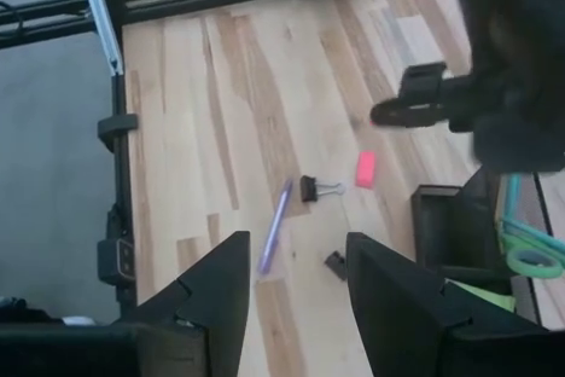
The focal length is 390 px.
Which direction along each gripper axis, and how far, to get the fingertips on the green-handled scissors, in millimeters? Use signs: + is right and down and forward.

+237, +130, +205

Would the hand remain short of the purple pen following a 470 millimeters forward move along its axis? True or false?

False.

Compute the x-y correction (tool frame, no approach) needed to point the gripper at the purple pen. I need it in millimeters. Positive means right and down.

-8, +211

